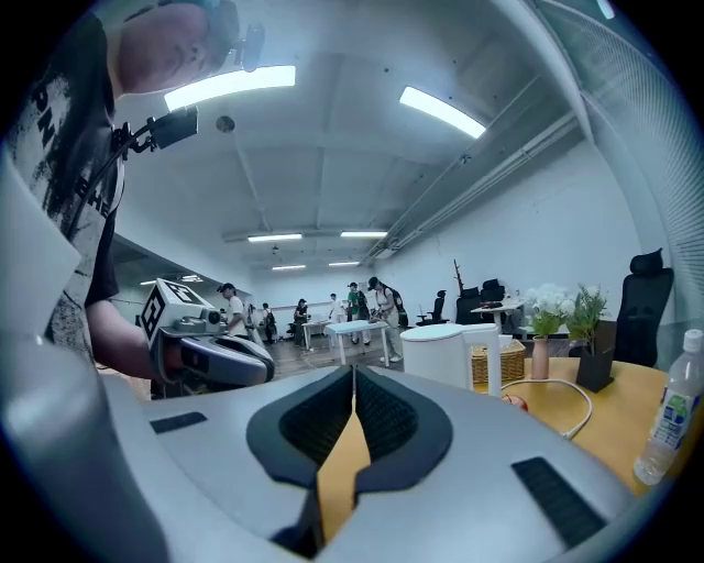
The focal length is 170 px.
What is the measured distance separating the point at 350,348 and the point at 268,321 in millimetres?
3235

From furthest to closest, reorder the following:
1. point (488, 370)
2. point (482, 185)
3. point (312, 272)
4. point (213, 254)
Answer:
1. point (312, 272)
2. point (213, 254)
3. point (482, 185)
4. point (488, 370)

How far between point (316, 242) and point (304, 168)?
2.969 metres

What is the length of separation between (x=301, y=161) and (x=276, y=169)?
1.774 feet

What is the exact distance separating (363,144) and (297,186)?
1.650m

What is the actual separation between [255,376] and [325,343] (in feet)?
16.754

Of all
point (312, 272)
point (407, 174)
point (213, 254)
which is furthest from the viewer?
point (312, 272)

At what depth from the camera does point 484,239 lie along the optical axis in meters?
2.823

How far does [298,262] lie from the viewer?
20.495 ft

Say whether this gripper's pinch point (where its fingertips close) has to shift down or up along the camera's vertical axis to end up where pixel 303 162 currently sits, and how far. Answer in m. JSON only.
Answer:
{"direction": "up", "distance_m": 2.306}

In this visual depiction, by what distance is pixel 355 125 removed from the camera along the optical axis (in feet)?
6.888

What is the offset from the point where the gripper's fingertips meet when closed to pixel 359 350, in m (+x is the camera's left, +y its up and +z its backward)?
(-0.127, -1.619, -3.739)

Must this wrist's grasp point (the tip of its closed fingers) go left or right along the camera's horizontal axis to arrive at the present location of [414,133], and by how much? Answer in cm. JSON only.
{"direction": "right", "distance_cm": 106.1}

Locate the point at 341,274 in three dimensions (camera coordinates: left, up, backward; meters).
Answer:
(0.478, 0.259, -6.267)

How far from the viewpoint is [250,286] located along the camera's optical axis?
581.1 centimetres

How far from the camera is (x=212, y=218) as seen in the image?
342.1cm

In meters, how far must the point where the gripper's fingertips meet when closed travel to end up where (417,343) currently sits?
0.235

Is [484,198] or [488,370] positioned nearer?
[488,370]

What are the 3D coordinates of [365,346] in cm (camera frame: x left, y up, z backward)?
(-29.9, -170.3, -412.6)

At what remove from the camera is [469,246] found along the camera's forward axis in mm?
3226

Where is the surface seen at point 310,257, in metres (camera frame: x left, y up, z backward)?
(1.687, 0.908, -6.307)

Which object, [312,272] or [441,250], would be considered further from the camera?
[312,272]

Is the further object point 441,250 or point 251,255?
point 251,255

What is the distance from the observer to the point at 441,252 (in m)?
4.067

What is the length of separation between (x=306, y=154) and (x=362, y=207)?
2108 mm

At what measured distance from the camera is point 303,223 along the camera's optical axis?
4.637m

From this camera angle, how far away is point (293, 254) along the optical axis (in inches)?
246.60
